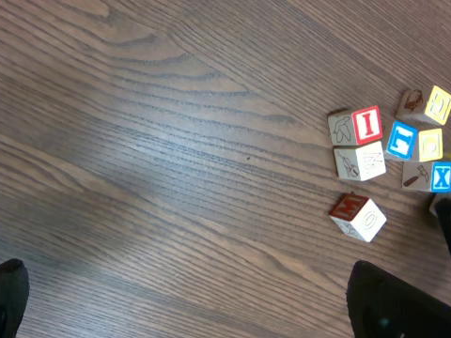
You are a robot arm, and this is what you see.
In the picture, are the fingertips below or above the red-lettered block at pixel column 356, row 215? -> below
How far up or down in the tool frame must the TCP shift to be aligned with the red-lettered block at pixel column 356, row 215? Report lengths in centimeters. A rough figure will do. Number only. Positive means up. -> -9
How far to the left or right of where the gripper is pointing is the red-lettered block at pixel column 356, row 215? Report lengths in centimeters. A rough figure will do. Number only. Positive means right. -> 16
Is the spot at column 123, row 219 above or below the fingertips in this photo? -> above
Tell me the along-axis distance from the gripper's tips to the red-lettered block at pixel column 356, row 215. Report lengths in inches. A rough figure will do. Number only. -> 6
